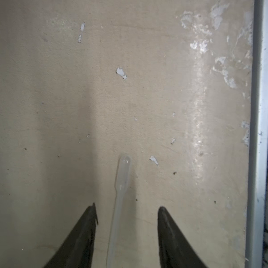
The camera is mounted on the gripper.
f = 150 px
Where is the aluminium rail located at (x=266, y=139) relative to my fingertips, in my own frame, in cm? Right: 12.3 centimeters, up: 2.2 centimeters and forward: 5.0 centimeters.
